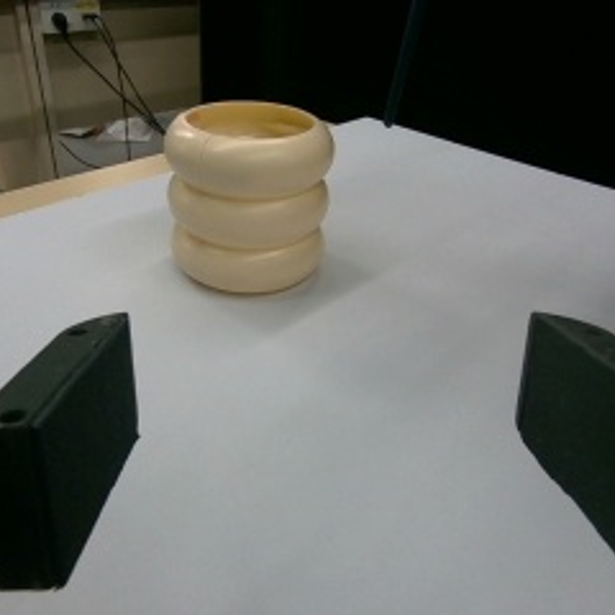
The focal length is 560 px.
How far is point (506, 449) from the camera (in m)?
0.260
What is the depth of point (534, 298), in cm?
37.2
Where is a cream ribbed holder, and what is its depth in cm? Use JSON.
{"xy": [249, 147], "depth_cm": 30.0}
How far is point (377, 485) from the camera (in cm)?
23.9
